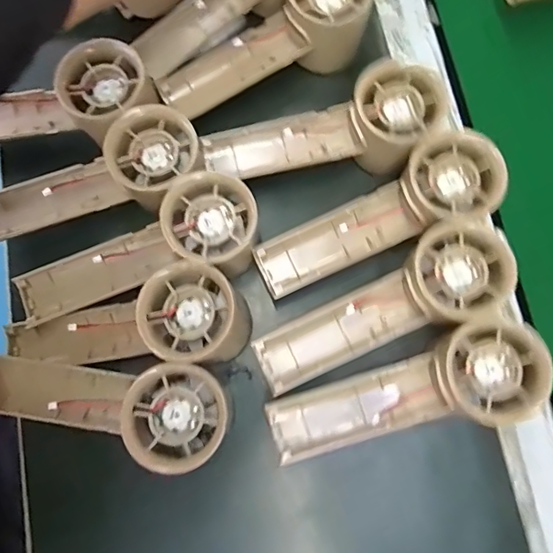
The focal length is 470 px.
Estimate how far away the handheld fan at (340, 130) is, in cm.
31.7
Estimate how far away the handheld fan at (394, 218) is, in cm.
30.0
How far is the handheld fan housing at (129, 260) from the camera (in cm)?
29.9
